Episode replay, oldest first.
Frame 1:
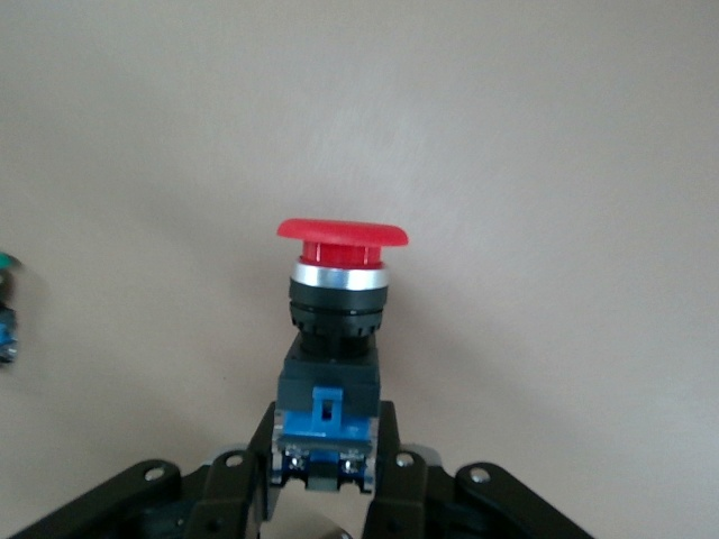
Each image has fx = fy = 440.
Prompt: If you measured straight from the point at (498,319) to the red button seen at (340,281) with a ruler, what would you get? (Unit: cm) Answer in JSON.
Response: {"estimate_cm": 19.4}

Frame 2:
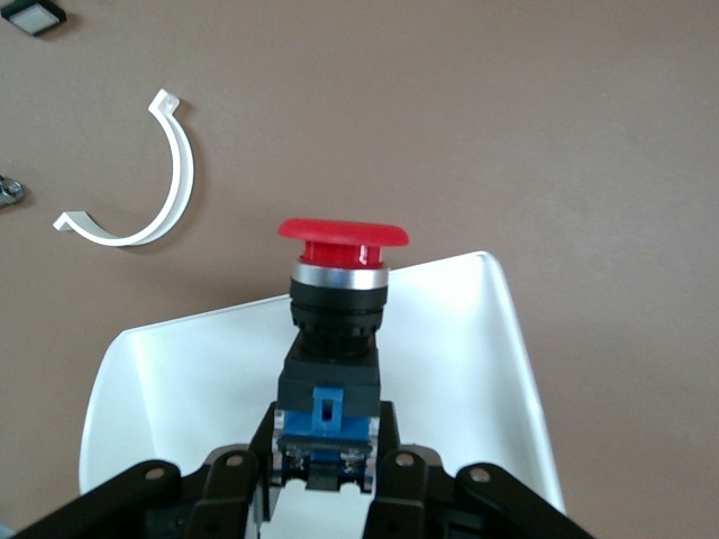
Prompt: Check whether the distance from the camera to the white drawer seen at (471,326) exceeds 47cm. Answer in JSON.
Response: {"estimate": false}

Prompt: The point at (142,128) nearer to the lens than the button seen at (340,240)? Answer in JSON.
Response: {"estimate": false}

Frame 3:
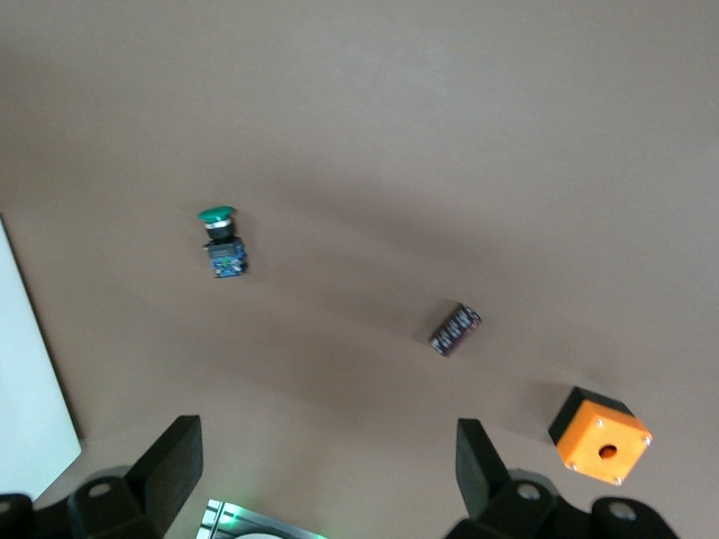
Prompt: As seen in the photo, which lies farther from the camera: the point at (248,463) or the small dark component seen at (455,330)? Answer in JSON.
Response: {"estimate": "point at (248,463)"}

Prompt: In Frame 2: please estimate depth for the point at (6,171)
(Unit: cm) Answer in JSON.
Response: {"estimate_cm": 49.2}

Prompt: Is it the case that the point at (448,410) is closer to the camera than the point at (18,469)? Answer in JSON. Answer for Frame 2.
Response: {"estimate": true}

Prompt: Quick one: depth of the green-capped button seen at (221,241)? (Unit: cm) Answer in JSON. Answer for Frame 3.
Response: {"estimate_cm": 49.9}

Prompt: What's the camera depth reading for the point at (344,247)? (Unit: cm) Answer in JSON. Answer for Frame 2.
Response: {"estimate_cm": 12.1}

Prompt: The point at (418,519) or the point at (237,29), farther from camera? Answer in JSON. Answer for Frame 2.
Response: {"estimate": "point at (237,29)"}

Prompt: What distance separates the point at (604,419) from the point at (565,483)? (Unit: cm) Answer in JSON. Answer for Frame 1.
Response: {"estimate_cm": 5.2}

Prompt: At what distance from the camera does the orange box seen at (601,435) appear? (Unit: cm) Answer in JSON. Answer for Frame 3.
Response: {"estimate_cm": 49.6}

